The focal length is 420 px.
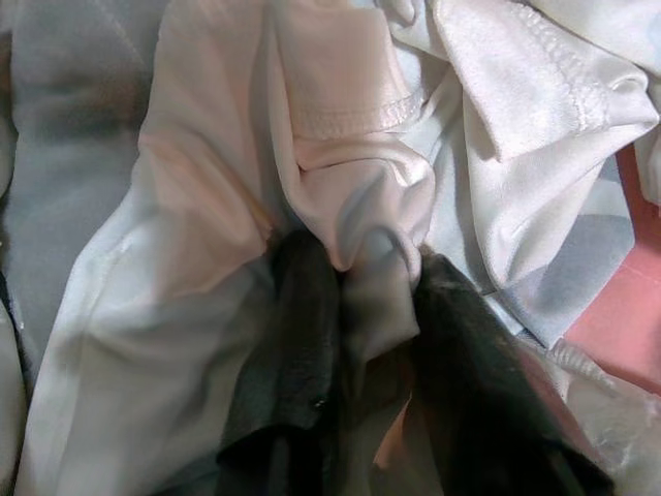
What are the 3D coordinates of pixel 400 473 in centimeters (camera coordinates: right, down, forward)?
(1.2, 4.2, 7.5)

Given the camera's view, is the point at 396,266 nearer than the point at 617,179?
Yes

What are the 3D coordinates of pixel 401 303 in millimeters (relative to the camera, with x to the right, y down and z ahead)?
(12, 10, 73)

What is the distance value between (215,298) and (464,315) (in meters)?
0.05

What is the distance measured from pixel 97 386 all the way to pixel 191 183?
0.142 feet

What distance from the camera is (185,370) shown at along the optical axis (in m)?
0.08

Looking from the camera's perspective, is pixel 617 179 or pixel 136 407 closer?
pixel 136 407

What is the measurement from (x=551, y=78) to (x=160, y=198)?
8.7cm

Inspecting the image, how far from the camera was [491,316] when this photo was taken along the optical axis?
6.8cm

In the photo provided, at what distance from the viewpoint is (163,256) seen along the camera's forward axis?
0.08 meters

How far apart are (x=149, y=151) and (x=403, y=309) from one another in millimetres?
63

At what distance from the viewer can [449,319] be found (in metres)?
0.07

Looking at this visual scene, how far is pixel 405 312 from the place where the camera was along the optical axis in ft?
0.24

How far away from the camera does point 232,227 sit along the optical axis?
0.289ft

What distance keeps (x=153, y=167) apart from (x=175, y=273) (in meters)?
0.02

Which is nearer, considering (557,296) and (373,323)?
(373,323)

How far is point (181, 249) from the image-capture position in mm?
83

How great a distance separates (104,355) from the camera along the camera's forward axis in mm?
79

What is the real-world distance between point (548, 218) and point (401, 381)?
5.6 cm

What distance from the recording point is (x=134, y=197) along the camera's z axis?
0.286ft

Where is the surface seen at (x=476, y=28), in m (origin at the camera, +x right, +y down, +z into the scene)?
(0.030, -0.044, 0.085)
